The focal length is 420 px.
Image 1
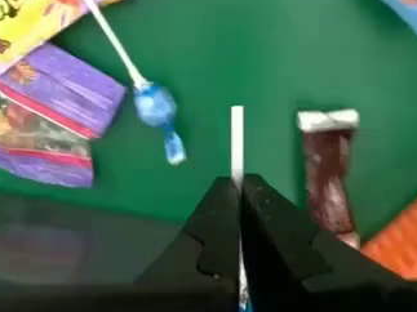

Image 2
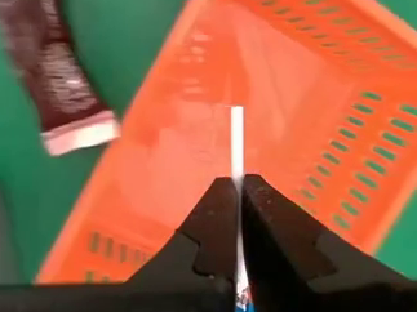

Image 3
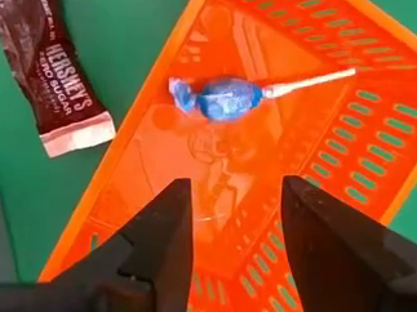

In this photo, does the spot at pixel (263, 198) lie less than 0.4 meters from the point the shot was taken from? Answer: Yep
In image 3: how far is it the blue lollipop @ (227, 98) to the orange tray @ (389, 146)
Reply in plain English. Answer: 0.072 meters
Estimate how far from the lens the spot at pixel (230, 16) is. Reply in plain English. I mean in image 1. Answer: Estimated at 0.208 meters.
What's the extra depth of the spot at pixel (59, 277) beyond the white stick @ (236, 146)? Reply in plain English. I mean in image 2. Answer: The spot at pixel (59, 277) sits 0.046 meters further back.
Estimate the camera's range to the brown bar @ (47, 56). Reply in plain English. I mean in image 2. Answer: About 0.163 meters.
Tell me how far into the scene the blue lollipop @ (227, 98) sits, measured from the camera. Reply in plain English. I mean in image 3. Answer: 0.182 meters from the camera.
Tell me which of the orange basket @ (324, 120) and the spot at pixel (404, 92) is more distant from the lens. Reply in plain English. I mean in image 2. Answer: I'd go with the orange basket @ (324, 120).
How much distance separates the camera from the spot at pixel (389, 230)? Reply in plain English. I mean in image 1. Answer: Estimated at 0.233 meters.
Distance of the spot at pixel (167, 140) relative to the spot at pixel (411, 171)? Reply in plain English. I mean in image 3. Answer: approx 0.105 meters
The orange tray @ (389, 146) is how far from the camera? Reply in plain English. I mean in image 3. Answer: I'd say 0.184 meters.
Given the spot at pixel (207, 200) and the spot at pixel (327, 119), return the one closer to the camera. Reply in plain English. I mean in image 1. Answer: The spot at pixel (207, 200) is nearer the lens.
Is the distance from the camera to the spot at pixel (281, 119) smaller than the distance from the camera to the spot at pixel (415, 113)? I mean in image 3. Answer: Nope
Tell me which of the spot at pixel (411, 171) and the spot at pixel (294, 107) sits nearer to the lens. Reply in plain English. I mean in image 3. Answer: The spot at pixel (411, 171) is closer to the camera.
